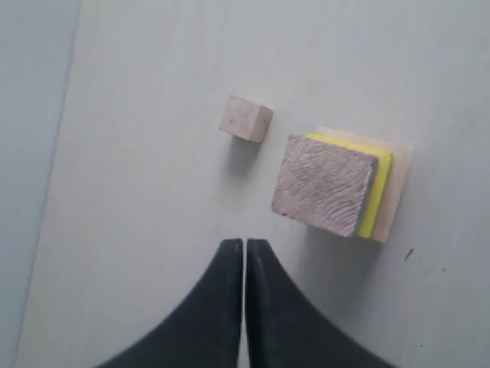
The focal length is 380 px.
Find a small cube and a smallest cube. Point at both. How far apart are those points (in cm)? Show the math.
Small cube: at (325, 179), depth ≈ 21.2 cm
Smallest cube: at (247, 119), depth ≈ 39.4 cm
Difference in the image plane ≈ 7.1 cm
Depth difference = 39.4 − 21.2 = 18.2 cm
Total distance = √(difference in the image plane² + depth difference²) = √(7.1² + 18.2²) = 19.5 cm
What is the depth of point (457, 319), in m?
0.35
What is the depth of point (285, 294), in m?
0.08
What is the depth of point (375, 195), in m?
0.25
